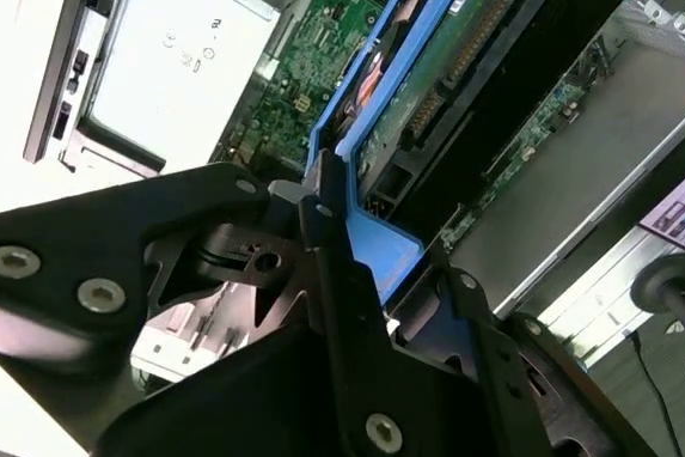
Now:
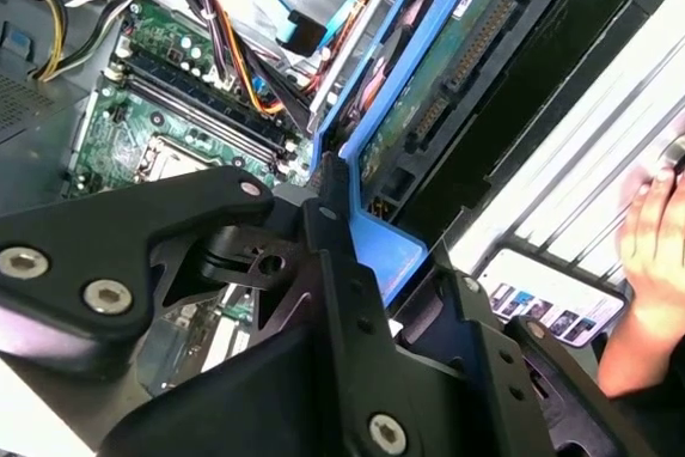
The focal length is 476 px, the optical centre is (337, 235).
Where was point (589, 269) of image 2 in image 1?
out of view
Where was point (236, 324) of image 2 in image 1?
hidden
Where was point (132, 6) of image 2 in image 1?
out of view
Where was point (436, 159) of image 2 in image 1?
moved
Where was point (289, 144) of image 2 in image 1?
hidden
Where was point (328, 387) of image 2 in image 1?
on the gripper
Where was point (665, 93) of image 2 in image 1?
out of view
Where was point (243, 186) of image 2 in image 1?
on the gripper
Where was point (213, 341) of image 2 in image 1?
hidden
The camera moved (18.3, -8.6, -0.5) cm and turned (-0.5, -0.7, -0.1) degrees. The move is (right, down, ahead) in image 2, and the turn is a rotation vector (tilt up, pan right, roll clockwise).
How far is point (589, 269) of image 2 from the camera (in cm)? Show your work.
Same point in image 1: out of view, so can't triangulate
Depth by eye ≈ 47.7 cm
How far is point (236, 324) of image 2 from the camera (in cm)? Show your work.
Same point in image 1: hidden, so can't triangulate
Depth by eye ≈ 50.0 cm
